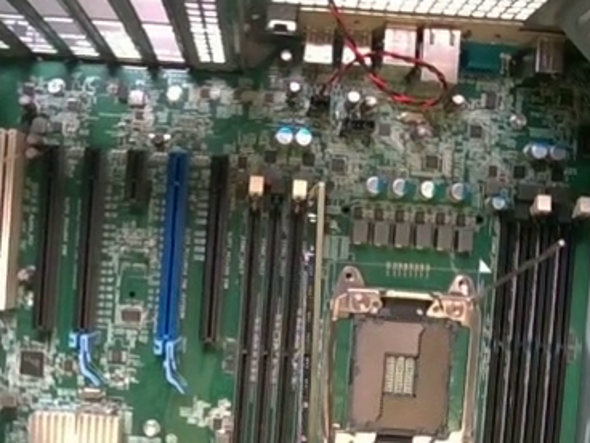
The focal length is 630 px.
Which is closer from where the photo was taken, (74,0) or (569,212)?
(74,0)

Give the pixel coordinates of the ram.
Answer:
(311,336)

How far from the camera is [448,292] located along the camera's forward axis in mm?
317

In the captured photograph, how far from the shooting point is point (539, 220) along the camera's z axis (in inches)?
12.18

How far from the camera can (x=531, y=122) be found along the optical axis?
325mm

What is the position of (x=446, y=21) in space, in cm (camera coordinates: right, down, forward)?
(6.7, -8.8, 29.0)

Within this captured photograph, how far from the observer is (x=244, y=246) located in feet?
1.020

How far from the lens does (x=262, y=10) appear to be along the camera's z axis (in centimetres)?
29.1

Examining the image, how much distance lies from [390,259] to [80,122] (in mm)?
168

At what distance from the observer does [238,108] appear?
31.7 cm

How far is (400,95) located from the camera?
321 millimetres

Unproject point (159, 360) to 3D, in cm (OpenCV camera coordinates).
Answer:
(-6.7, 6.9, 30.6)

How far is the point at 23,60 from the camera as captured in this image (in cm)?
31.1

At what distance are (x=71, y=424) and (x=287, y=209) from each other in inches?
5.87

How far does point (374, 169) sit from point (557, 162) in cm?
9.1

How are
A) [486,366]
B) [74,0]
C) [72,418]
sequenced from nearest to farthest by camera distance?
[74,0] < [72,418] < [486,366]

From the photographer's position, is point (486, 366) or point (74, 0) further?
point (486, 366)

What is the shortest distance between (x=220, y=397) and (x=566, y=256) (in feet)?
0.608
